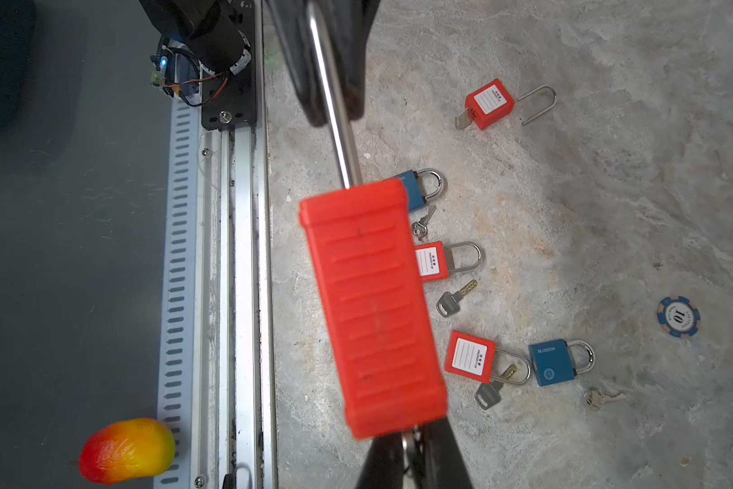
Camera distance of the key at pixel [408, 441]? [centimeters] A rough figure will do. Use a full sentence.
The distance between the lens and the key at pixel [408, 441] is 7 cm.
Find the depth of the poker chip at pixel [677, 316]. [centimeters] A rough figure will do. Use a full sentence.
The depth of the poker chip at pixel [677, 316] is 32 cm.
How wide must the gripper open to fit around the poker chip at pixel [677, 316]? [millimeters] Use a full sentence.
In reality, the poker chip at pixel [677, 316] is 43 mm wide.
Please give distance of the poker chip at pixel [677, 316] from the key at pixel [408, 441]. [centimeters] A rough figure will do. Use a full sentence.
The Euclidean distance from the poker chip at pixel [677, 316] to the key at pixel [408, 441] measures 38 cm.
